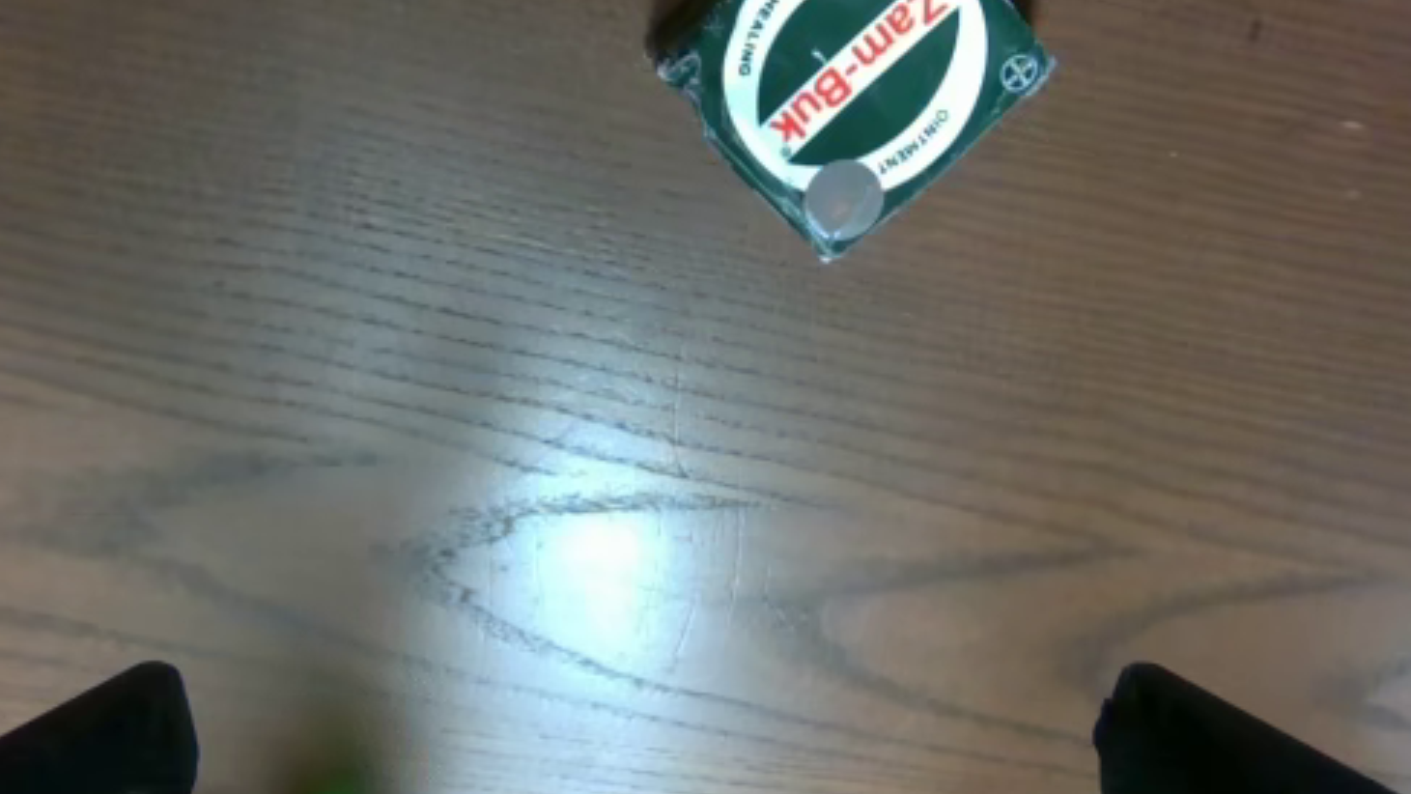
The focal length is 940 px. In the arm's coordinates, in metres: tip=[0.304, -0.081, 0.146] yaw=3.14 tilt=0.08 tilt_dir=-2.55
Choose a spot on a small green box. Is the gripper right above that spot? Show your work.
Small green box: at (853, 65)
Going straight down, the gripper lands at: (598, 269)
Error right in the image ≈ 0.053 m
Error up in the image ≈ 0.052 m
Image right, in the arm's axes = (cos(yaw), sin(yaw)) = (cos(3.14), sin(3.14)) = (-1.000, 0.002)
Image up, in the arm's axes = (-sin(yaw), cos(yaw)) = (-0.002, -1.000)
Move = error right × image right + error up × image up = 0.053 × (-1.000, 0.002) + 0.052 × (-0.002, -1.000) = (-0.053, -0.052) m
New position = tip + move = (0.304, -0.081) + (-0.053, -0.052) = (0.251, -0.133) m
Distance to move = √((-0.053)² + (-0.052)²) = 0.074 m
Lined up (within 0.02 m)? 0.074 ≥ 0.02, so no
